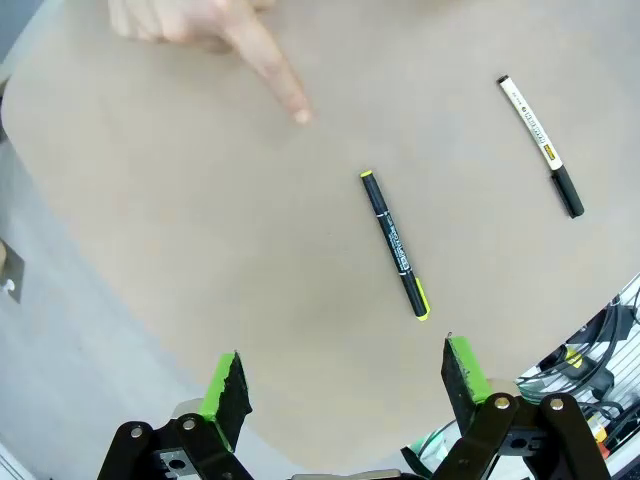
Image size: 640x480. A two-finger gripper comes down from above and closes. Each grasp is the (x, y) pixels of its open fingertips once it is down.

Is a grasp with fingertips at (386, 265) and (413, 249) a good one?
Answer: Yes

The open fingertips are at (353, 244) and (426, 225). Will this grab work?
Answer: Yes

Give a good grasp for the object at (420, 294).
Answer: [[378, 259], [415, 243]]

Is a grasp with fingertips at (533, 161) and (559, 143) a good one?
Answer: Yes

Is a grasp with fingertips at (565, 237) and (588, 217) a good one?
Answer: No

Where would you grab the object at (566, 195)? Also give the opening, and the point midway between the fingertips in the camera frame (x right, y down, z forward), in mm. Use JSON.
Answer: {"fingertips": [[531, 159], [557, 138]], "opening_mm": 33, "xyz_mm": [189, -79, 254]}

